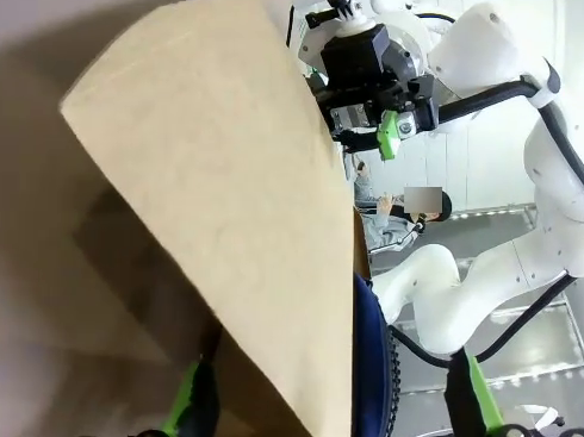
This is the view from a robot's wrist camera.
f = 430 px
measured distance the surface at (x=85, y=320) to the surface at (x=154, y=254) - 2.5 in
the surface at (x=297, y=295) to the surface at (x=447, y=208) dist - 97.2 in
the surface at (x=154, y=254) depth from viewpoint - 8.1 in
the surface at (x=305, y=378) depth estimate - 5.7 in
